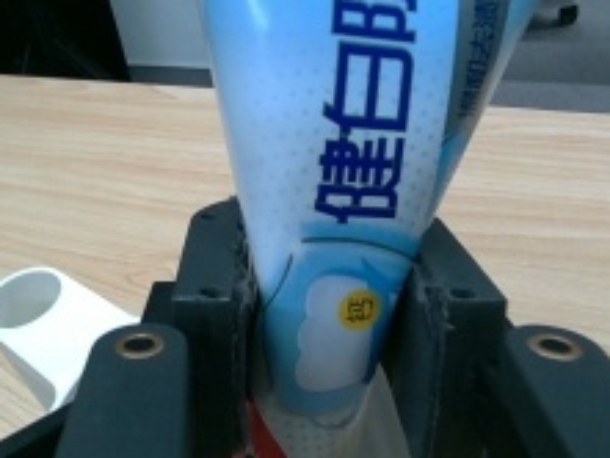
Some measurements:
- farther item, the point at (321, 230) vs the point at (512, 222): The point at (512, 222)
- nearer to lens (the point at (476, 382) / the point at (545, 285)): The point at (476, 382)
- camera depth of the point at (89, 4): 1.433 m
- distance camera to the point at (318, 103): 0.069 m
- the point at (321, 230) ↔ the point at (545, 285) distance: 0.211 m
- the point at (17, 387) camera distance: 0.245 m
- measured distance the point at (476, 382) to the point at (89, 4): 1.576 m
